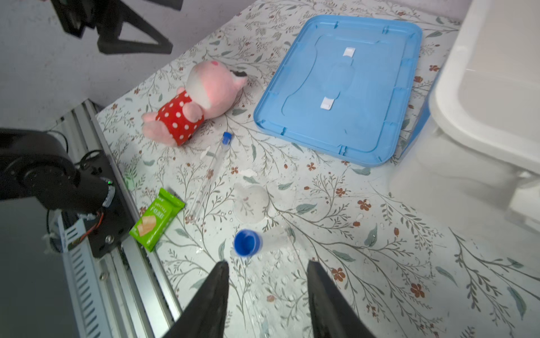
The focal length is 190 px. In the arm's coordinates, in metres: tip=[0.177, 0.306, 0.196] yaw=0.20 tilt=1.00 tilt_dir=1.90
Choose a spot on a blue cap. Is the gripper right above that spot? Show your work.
Blue cap: pixel (227, 137)
Going straight down, the gripper lands at: (294, 276)
Gap right in the picture ≈ -0.107 m
Gap up in the picture ≈ 0.212 m
Picture right, in the arm's axes = (cos(yaw), sin(yaw)) = (cos(0.20), sin(0.20)) = (0.980, 0.199)
Picture up, in the arm's axes = (-sin(yaw), cos(yaw)) = (-0.199, 0.980)
Move = gap right × picture right + gap up × picture up = -0.107 × (0.980, 0.199) + 0.212 × (-0.199, 0.980) = (-0.147, 0.186) m
Goal = tip + move = (0.177, 0.306) + (-0.147, 0.186) = (0.030, 0.492) m
Length of the move = √((-0.147)² + 0.186²) = 0.237 m
Lined up (within 0.02 m)? 0.237 ≥ 0.02, so no
